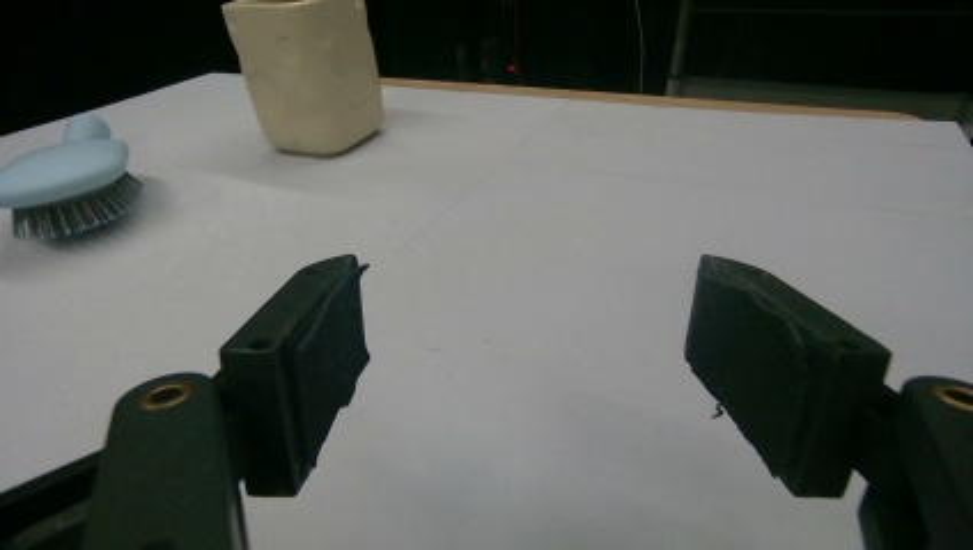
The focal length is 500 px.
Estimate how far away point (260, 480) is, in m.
0.07
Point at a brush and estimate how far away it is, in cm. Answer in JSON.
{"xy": [69, 186], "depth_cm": 27.2}
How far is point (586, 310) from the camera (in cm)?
21.7
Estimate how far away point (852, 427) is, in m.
0.07
